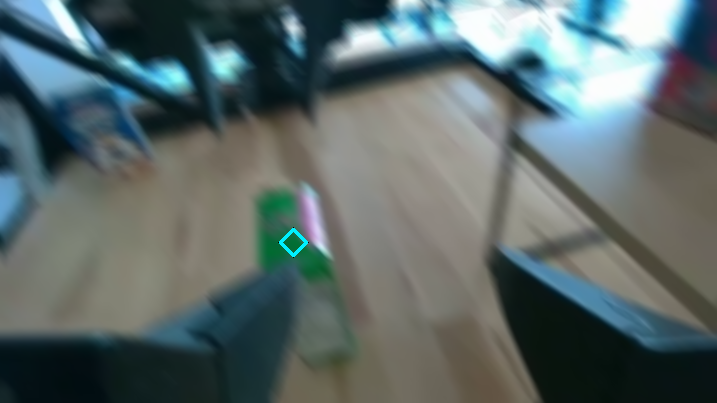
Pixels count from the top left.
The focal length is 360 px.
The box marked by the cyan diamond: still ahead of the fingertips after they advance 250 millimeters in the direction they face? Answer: Nope
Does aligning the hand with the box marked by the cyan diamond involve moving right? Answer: Nope
